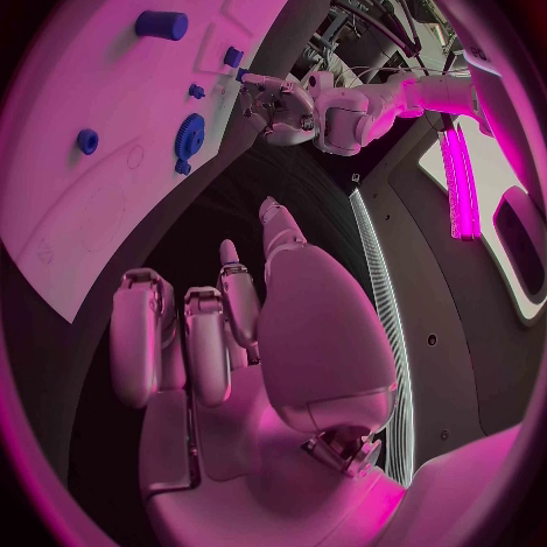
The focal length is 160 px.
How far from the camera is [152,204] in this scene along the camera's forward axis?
18.6cm

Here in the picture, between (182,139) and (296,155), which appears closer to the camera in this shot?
(182,139)

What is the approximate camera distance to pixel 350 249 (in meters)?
1.691

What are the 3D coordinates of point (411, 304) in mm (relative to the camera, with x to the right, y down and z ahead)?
(1301, 242, 1144)

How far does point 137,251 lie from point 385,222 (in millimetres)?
2370

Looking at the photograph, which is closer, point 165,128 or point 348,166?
point 165,128

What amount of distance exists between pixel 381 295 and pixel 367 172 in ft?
6.403

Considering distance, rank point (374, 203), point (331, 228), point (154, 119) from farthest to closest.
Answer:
point (374, 203)
point (331, 228)
point (154, 119)

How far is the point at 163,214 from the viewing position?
24.7 cm

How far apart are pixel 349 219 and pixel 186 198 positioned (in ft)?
7.248

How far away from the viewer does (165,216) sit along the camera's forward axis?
25.6 cm

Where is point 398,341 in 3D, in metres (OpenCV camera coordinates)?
(1.140, 0.497, 1.124)

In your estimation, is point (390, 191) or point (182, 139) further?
point (390, 191)

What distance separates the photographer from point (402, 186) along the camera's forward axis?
1.600m

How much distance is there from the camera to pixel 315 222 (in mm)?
1457

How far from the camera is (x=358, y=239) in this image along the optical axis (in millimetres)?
1964

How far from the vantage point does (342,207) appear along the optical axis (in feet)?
6.862

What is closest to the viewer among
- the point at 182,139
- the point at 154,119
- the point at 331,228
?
the point at 154,119

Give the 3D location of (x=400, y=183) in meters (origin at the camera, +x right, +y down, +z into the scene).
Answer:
(1.785, -1.002, 1.644)

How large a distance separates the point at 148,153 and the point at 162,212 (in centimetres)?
13.2

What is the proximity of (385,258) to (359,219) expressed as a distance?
822mm

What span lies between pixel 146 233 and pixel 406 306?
180.9 cm

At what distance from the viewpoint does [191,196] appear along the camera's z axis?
1.112 ft
